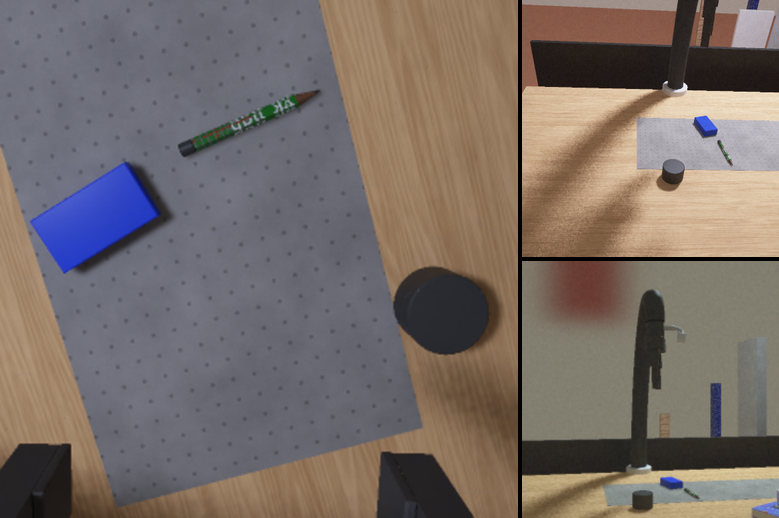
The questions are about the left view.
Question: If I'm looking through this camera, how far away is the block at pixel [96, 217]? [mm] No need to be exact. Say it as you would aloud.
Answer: Four hundred seven millimetres.

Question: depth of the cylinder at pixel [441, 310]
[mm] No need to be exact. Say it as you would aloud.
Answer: Four hundred ten millimetres.

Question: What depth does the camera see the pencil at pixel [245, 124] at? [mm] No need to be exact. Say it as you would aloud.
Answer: Four hundred fourteen millimetres.

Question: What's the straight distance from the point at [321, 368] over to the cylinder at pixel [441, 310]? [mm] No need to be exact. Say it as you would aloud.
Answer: Ninety-four millimetres.

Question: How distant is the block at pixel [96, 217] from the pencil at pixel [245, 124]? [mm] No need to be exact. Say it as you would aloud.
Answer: One hundred fifteen millimetres.

